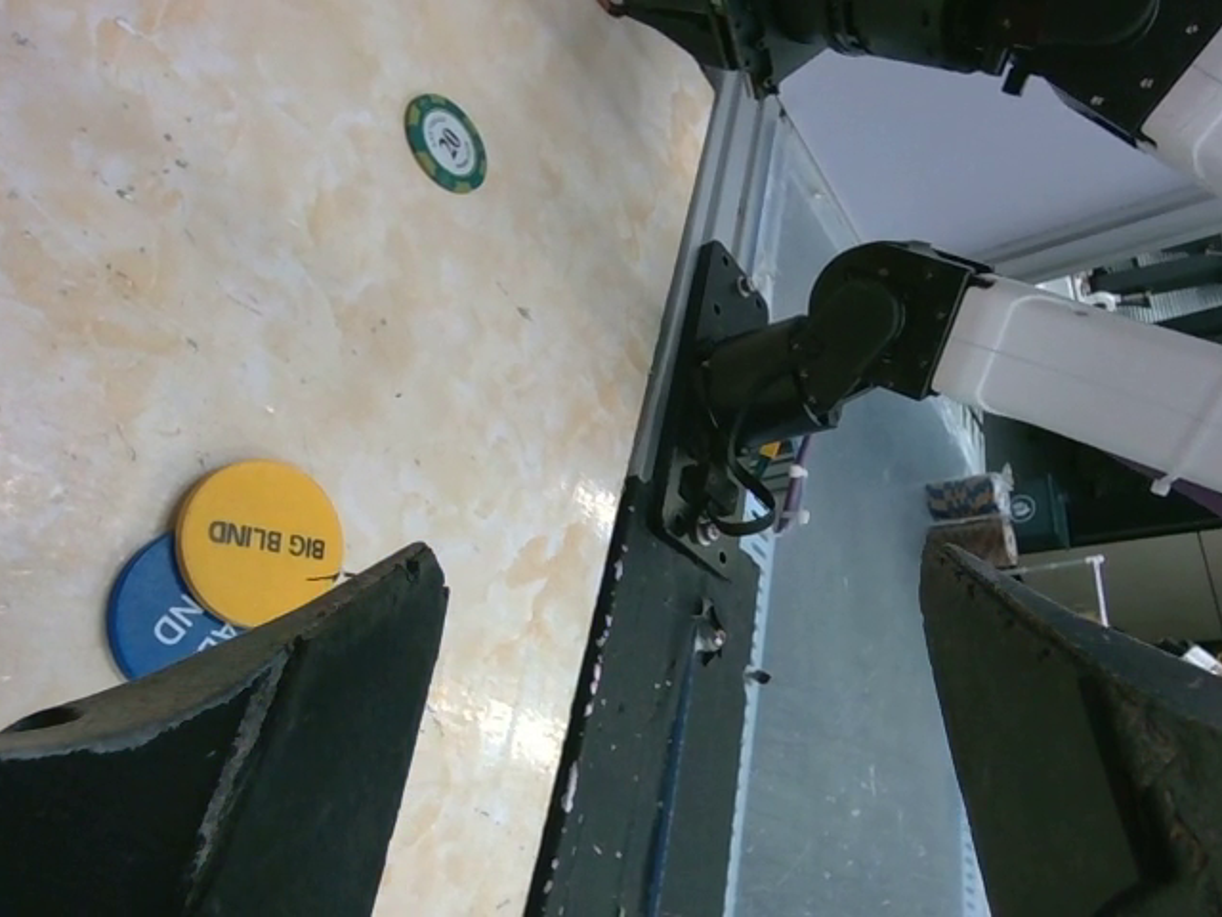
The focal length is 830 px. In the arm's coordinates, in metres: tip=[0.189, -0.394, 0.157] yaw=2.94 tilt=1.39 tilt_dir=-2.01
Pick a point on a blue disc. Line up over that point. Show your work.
Blue disc: at (163, 629)
Going straight down, the gripper lands at: (270, 654)
Offset right in the picture ≈ -0.031 m
Offset up in the picture ≈ 0.001 m
Picture right, in the arm's axes = (cos(yaw), sin(yaw)) = (cos(2.94), sin(2.94)) = (-0.980, 0.200)
Picture up, in the arm's axes = (-sin(yaw), cos(yaw)) = (-0.200, -0.980)
Move = offset right · picture right + offset up · picture up = -0.031 · (-0.980, 0.200) + 0.001 · (-0.200, -0.980) = (0.030, -0.007) m
Goal = tip + move = (0.189, -0.394) + (0.030, -0.007) = (0.219, -0.401) m
Length of the move = √(0.030² + (-0.007)²) = 0.031 m
Lined up before the move (within 0.02 m)? 0.031 ≥ 0.02, so no
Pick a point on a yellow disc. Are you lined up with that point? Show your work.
Yellow disc: at (258, 524)
Going straight down, the gripper lands at: (270, 654)
Offset right in the picture ≈ -0.015 m
Offset up in the picture ≈ 0.033 m
Picture right, in the arm's axes = (cos(yaw), sin(yaw)) = (cos(2.94), sin(2.94)) = (-0.980, 0.200)
Picture up, in the arm's axes = (-sin(yaw), cos(yaw)) = (-0.200, -0.980)
Move = offset right · picture right + offset up · picture up = -0.015 · (-0.980, 0.200) + 0.033 · (-0.200, -0.980) = (0.008, -0.035) m
Goal = tip + move = (0.189, -0.394) + (0.008, -0.035) = (0.197, -0.429) m
Length of the move = √(0.008² + (-0.035)²) = 0.036 m
Lined up (within 0.02 m)? 0.036 ≥ 0.02, so no
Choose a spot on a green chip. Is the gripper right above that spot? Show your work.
Green chip: at (443, 138)
Going straight down, the gripper lands at: (270, 654)
Offset right in the picture ≈ 0.026 m
Offset up in the picture ≈ 0.208 m
Picture right, in the arm's axes = (cos(yaw), sin(yaw)) = (cos(2.94), sin(2.94)) = (-0.980, 0.200)
Picture up, in the arm's axes = (-sin(yaw), cos(yaw)) = (-0.200, -0.980)
Move = offset right · picture right + offset up · picture up = 0.026 · (-0.980, 0.200) + 0.208 · (-0.200, -0.980) = (-0.067, -0.199) m
Goal = tip + move = (0.189, -0.394) + (-0.067, -0.199) = (0.122, -0.593) m
Length of the move = √((-0.067)² + (-0.199)²) = 0.210 m
Lined up (within 0.02 m)? 0.210 ≥ 0.02, so no
